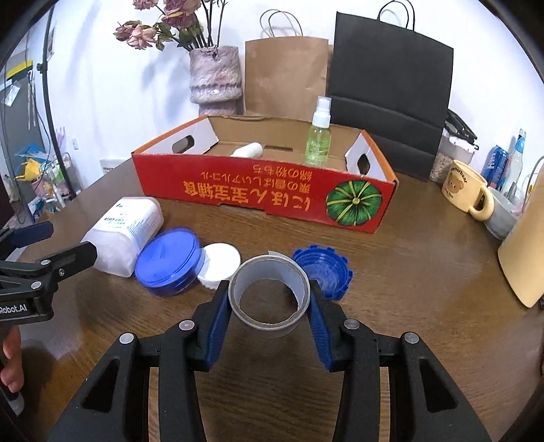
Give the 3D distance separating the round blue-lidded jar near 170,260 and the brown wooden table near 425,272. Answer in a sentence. Measured point to point, the round blue-lidded jar near 170,260 and the brown wooden table near 425,272 are 25.1cm apart.
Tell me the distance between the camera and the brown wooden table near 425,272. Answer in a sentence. The camera is separated from the brown wooden table near 425,272 by 17.7cm.
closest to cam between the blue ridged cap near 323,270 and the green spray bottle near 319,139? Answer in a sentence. Of the blue ridged cap near 323,270 and the green spray bottle near 319,139, nearest the camera position is the blue ridged cap.
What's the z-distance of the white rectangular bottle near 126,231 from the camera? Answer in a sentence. Seen from the camera, the white rectangular bottle near 126,231 lies at a depth of 15.5cm.
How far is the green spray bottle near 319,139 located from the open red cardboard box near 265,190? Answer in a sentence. The segment joining the green spray bottle near 319,139 and the open red cardboard box near 265,190 has a length of 10.3cm.
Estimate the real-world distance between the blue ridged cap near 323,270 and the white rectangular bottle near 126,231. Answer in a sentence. The direct distance between the blue ridged cap near 323,270 and the white rectangular bottle near 126,231 works out to 17.6cm.
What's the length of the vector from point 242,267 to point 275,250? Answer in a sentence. The 3D distance between point 242,267 and point 275,250 comes to 8.9cm.
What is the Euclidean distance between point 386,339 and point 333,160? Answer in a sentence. In the real scene, point 386,339 and point 333,160 are separated by 36.5cm, point to point.
